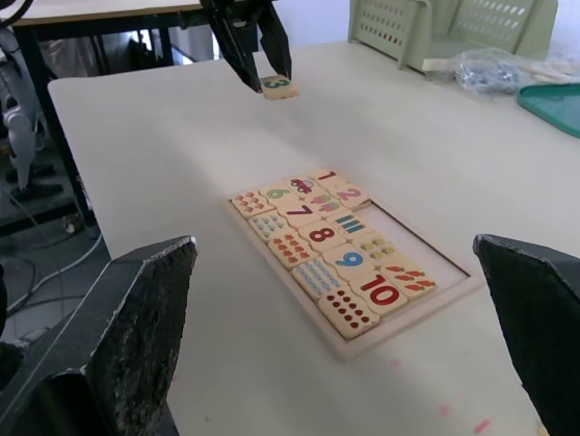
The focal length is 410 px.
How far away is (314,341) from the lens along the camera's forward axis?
0.248m

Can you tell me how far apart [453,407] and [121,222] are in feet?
0.963

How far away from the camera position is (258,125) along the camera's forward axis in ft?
1.685

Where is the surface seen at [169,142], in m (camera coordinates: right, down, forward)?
(-0.143, -0.090, 0.479)

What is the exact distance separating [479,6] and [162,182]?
0.760 meters

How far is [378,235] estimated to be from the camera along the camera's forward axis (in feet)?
1.067

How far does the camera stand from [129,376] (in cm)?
6.5

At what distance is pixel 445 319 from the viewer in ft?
0.850

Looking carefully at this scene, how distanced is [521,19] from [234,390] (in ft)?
2.679

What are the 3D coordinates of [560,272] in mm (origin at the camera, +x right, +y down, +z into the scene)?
(48, 10, 70)

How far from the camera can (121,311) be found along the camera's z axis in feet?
0.209

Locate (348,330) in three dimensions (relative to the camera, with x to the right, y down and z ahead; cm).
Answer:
(3.7, 7.0, 25.1)

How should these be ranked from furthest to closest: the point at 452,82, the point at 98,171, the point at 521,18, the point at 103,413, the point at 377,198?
the point at 521,18 → the point at 452,82 → the point at 98,171 → the point at 377,198 → the point at 103,413

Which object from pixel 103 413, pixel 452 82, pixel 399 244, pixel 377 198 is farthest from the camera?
pixel 452 82

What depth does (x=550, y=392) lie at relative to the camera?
0.240 ft

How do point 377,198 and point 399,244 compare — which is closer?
point 399,244

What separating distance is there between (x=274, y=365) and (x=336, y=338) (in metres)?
0.042

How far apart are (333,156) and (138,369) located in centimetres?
39.5

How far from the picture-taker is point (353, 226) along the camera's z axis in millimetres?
336

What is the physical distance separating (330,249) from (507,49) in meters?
0.676

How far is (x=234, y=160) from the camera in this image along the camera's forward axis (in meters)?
0.439

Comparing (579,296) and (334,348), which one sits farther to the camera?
(334,348)

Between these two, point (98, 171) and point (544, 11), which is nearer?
point (98, 171)
